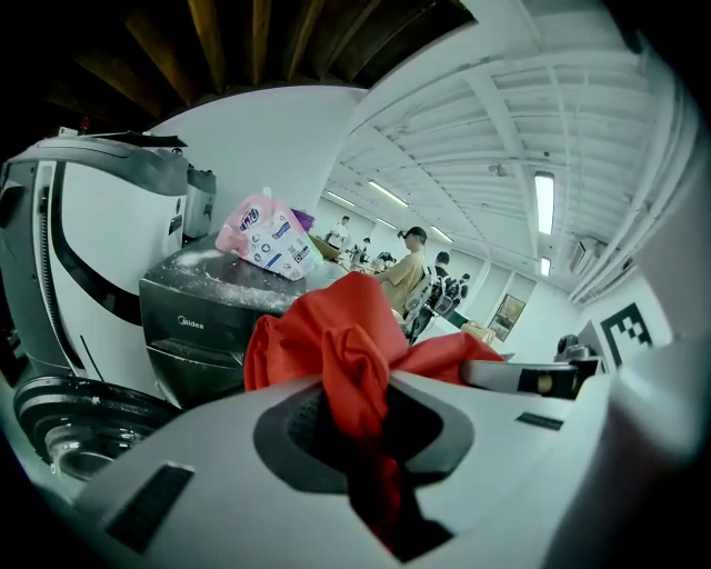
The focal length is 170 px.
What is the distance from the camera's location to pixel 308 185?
4.630 feet

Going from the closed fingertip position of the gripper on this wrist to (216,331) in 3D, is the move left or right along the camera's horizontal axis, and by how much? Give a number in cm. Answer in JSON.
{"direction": "left", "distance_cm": 23.4}

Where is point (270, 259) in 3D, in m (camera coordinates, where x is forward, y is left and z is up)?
(0.379, 0.208, 0.069)

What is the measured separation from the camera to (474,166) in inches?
64.15

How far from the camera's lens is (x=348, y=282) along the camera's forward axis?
4.96 inches

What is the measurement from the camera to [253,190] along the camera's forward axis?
118.0cm

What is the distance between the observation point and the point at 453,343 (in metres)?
0.147

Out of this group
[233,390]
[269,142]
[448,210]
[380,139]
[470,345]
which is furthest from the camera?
[448,210]

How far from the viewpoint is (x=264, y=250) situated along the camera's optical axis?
371mm

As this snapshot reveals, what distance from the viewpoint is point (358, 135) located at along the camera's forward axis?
202.3cm

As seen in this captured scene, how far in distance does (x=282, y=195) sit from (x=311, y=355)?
1638 millimetres

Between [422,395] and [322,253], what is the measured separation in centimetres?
127.1

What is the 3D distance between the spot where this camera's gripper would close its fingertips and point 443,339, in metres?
0.089

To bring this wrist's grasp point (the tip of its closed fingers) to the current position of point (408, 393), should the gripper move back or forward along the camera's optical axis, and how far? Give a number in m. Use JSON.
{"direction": "back", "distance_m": 0.036}

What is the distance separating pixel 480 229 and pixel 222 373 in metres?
4.863

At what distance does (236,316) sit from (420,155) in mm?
2941

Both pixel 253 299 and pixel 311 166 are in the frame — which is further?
pixel 311 166

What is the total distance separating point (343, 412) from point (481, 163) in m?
2.676

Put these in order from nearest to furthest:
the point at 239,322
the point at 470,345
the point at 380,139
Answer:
the point at 470,345 < the point at 239,322 < the point at 380,139

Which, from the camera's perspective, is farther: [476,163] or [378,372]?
[476,163]

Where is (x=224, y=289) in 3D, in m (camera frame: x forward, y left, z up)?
(0.241, 0.221, -0.003)

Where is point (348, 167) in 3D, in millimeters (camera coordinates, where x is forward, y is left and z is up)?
(3389, 186, 2798)

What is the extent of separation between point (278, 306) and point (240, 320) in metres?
0.066

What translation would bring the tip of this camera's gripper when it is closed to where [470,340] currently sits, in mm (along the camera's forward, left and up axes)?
(38, -109, -1)

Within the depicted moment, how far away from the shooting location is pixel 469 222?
3.333 m

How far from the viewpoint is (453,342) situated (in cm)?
14.8

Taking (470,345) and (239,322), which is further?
(239,322)
